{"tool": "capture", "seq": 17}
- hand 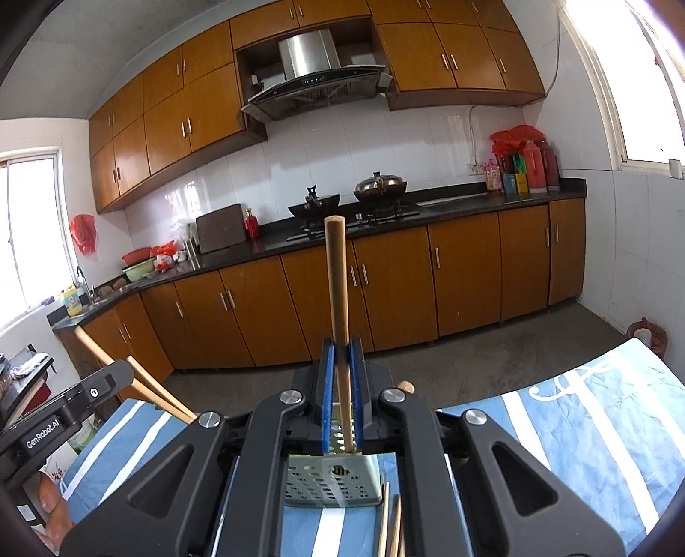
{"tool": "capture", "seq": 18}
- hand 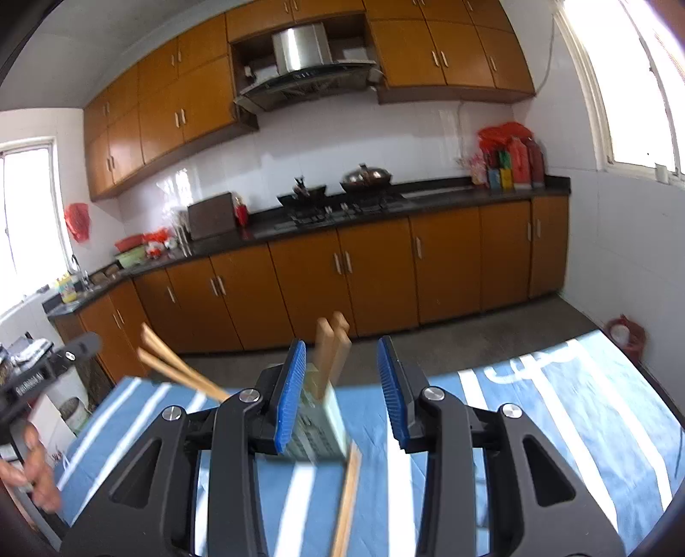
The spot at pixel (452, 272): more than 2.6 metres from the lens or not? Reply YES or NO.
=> NO.
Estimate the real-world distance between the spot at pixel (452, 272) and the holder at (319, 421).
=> 1.34 metres.
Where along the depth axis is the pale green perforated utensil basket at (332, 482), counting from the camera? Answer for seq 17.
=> 0.21 metres.
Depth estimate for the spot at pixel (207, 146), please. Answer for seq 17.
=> 1.35 metres.
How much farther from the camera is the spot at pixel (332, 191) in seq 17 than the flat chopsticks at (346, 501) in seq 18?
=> 1.52 metres.
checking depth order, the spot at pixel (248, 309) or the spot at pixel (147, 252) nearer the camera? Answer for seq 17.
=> The spot at pixel (248, 309).
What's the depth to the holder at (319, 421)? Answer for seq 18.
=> 0.27 metres.
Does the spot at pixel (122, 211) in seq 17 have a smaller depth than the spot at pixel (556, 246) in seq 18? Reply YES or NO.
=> NO.
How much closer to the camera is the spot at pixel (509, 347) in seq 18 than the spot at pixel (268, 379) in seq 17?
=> 0.30 metres.
